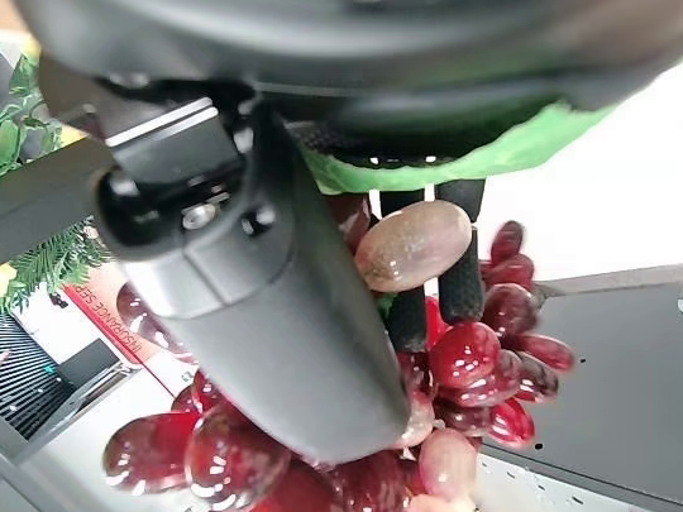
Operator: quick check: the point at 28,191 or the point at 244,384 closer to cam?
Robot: Between the point at 28,191 and the point at 244,384, the one that comes first in depth is the point at 244,384.
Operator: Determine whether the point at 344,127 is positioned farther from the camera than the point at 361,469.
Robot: No.
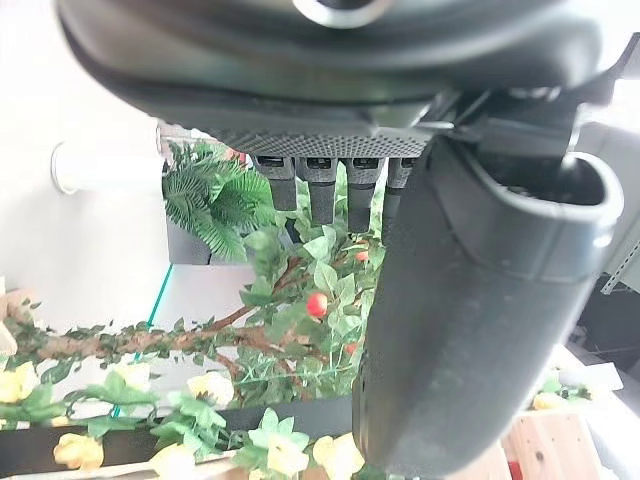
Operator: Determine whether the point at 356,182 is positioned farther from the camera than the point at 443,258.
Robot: Yes.
